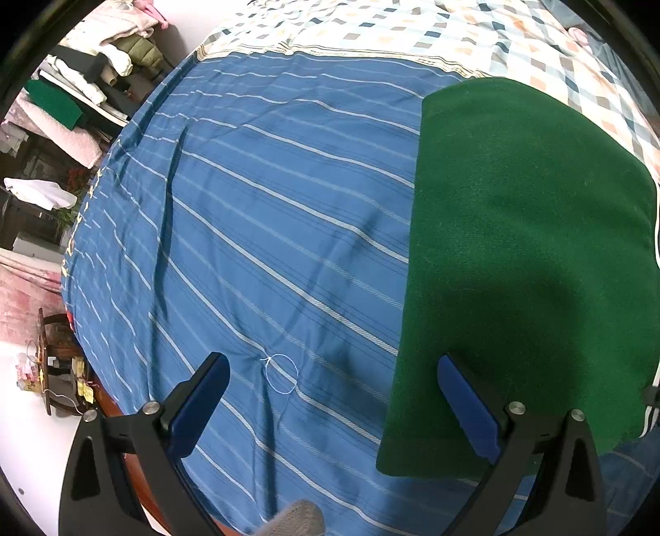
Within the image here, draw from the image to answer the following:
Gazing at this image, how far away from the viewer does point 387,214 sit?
206 millimetres

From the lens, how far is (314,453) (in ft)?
0.565

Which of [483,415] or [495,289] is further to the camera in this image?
[495,289]

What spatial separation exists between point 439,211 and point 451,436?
12.4 centimetres

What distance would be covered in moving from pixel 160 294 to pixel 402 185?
0.291 metres

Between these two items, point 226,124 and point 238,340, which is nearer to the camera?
point 238,340

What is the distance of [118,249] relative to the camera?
30.8 cm

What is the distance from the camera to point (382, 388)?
0.174 meters

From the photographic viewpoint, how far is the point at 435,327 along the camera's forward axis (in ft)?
0.387

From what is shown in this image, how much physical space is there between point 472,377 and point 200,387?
0.103 m

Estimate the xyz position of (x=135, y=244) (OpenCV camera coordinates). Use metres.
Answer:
(-0.291, -0.051, 0.293)

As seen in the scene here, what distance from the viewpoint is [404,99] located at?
23.7cm

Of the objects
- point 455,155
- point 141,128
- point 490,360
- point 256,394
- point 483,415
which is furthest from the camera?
point 141,128

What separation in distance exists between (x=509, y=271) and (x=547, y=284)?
22 millimetres

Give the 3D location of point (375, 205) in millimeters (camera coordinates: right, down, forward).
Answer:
(39, -63, 210)

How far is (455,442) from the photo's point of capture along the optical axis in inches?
3.82

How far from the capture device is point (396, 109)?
234 mm

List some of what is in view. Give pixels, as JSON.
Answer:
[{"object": "flat panel", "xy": [528, 255]}]
